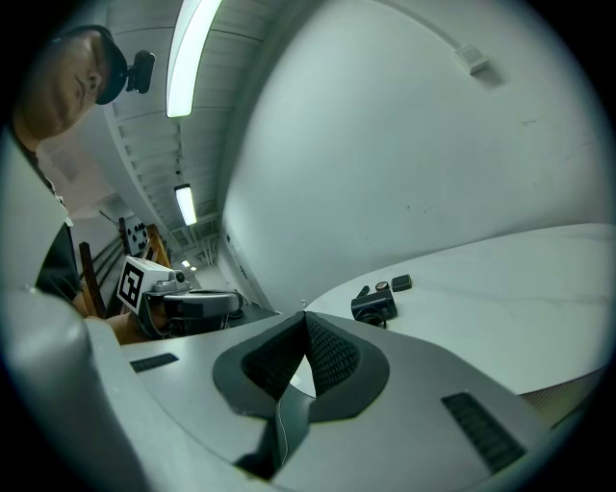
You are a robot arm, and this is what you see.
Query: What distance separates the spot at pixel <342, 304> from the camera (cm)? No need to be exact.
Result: 54 centimetres
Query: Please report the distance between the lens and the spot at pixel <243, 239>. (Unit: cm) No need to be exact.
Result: 217 centimetres
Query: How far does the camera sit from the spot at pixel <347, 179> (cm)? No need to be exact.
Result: 67 centimetres
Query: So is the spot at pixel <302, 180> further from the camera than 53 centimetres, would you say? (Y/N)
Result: Y
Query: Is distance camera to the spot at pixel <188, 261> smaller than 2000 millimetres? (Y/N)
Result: N
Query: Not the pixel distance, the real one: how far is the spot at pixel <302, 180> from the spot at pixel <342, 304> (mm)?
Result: 739 millimetres
